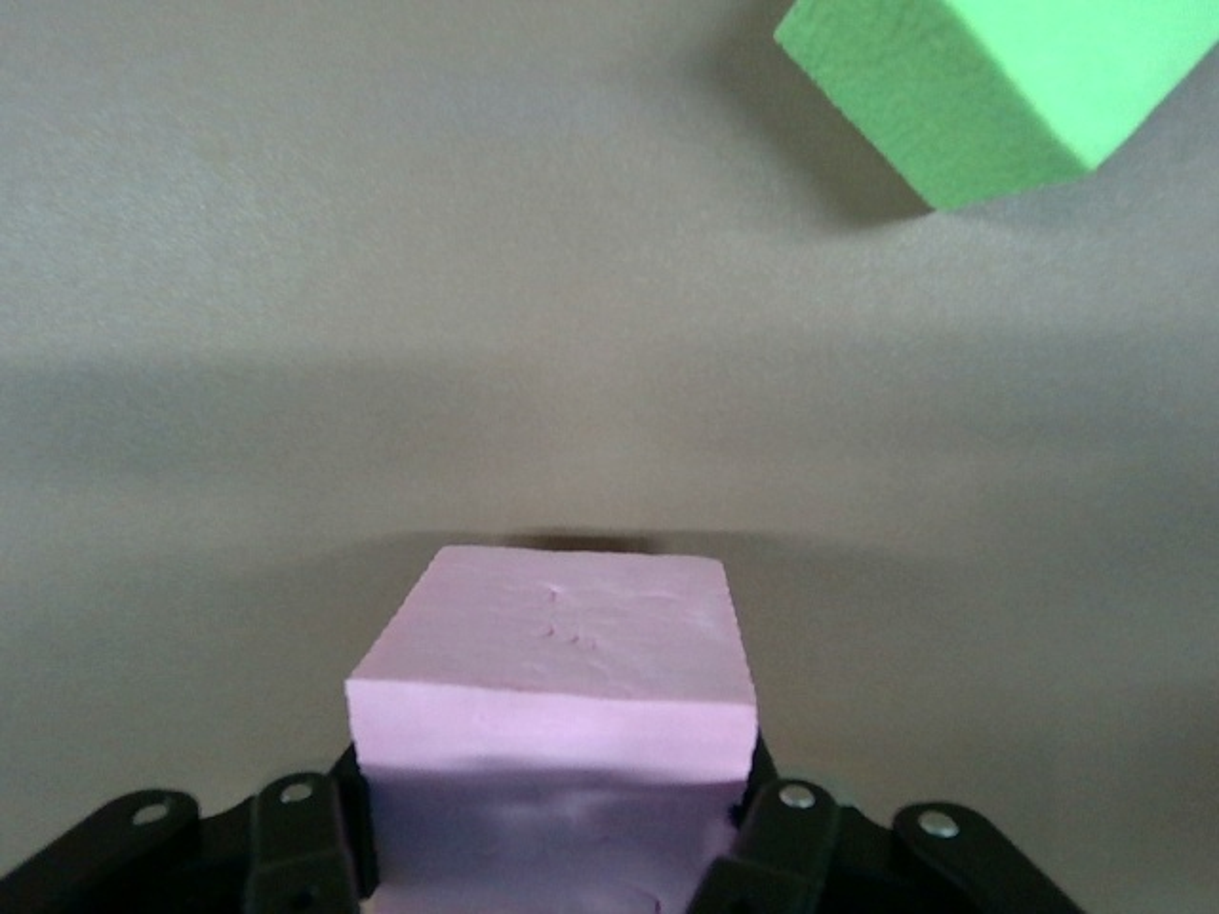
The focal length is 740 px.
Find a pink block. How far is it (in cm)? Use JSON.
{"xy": [553, 705], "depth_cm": 11.5}
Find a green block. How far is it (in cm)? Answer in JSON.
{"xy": [983, 96], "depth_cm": 12.5}
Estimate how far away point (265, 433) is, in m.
0.18
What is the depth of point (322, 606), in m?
0.20
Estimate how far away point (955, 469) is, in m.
0.19
